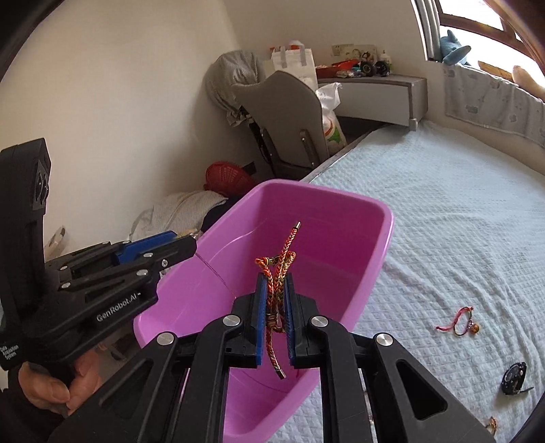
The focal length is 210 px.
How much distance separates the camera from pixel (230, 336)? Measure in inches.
2.9 inches
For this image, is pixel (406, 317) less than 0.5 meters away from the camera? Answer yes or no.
Yes
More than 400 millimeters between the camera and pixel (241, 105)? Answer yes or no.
Yes
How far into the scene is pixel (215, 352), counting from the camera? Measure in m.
0.062 meters
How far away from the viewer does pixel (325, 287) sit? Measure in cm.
40.6 centimeters
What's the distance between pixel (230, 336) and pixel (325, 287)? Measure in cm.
36.1 centimeters
